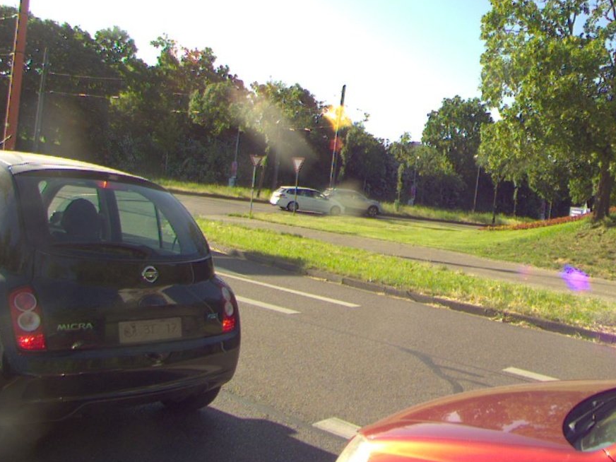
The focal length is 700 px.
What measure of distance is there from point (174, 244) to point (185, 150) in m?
73.8

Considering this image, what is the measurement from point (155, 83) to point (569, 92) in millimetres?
67487

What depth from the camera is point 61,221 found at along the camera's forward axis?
193 inches

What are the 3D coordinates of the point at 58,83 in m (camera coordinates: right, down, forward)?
(-21.68, -12.70, 66.45)

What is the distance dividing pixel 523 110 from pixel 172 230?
17.3m

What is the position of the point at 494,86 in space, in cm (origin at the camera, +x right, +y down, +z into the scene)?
(656, -493, 2382)

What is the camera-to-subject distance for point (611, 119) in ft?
59.6

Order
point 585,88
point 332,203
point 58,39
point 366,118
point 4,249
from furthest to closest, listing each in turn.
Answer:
point 58,39 > point 366,118 > point 332,203 > point 585,88 > point 4,249

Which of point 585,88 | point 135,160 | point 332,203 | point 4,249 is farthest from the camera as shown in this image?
point 135,160

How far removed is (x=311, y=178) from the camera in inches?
3168

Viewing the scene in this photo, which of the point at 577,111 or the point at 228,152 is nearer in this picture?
the point at 577,111

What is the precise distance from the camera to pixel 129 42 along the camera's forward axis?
78.9 meters

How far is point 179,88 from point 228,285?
265 feet

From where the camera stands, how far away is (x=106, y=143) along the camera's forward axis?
73.8 meters

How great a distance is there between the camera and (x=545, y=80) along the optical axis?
19.2m

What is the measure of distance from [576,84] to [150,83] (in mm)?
67345

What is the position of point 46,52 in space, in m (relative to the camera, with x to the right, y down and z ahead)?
(-23.23, -15.61, 67.77)

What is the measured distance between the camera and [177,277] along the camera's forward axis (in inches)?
166

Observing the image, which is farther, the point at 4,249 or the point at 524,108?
the point at 524,108

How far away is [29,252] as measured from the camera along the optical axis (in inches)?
148

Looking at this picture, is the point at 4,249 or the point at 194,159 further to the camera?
the point at 194,159

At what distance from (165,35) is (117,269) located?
258ft

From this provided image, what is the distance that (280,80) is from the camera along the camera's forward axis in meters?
47.9
